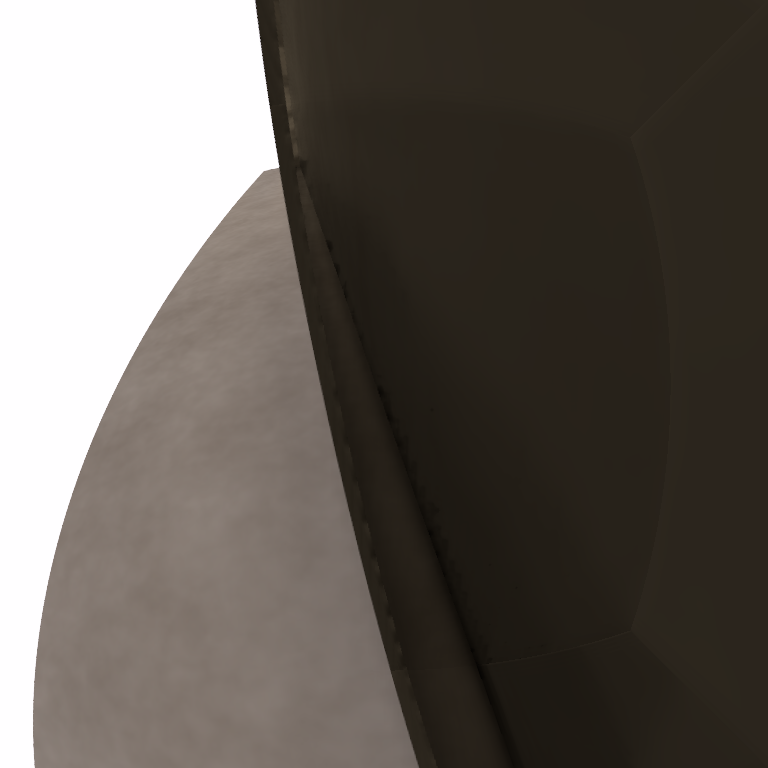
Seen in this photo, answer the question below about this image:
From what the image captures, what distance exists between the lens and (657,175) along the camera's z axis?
0.058 meters

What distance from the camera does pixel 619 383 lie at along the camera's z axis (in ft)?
0.302

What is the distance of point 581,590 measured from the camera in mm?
123

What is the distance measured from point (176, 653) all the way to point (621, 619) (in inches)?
20.71

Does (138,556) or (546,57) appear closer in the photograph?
(546,57)

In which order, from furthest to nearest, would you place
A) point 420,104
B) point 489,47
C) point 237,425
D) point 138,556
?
point 237,425
point 138,556
point 420,104
point 489,47

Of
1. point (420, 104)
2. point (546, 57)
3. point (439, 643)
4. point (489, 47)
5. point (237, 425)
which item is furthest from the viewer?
point (237, 425)

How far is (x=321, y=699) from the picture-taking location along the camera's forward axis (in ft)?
1.023

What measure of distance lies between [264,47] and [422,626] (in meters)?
0.490

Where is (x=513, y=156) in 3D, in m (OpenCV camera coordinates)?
(0.048, -0.085, 0.112)

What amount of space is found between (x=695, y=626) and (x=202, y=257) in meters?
2.012

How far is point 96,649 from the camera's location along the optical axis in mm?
322

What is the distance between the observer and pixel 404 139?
22.0cm

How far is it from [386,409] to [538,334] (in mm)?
532

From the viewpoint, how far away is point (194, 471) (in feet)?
1.959

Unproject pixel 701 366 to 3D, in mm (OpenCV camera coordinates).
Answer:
(73, -4, 61)

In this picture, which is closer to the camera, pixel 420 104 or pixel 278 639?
pixel 420 104

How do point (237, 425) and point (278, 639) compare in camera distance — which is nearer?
point (278, 639)

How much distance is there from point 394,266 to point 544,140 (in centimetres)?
26.2

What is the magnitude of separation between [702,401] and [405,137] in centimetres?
24.4

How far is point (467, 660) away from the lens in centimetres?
34.0

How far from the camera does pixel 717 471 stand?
0.059 metres

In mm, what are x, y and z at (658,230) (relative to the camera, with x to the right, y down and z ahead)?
(65, -36, 64)
